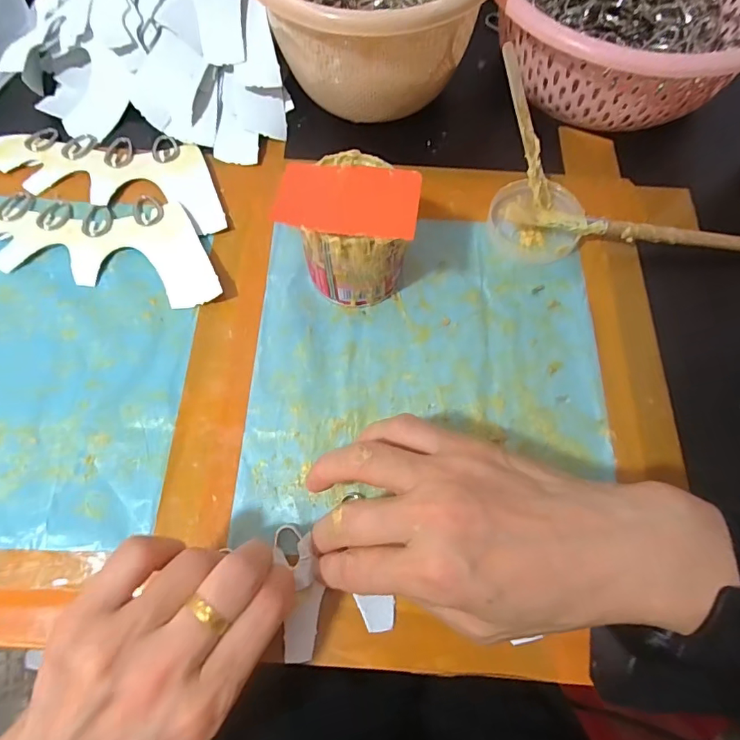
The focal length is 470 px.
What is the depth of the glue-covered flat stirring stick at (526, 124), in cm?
32.7
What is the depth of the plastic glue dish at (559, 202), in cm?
33.2
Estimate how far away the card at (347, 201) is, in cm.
26.3
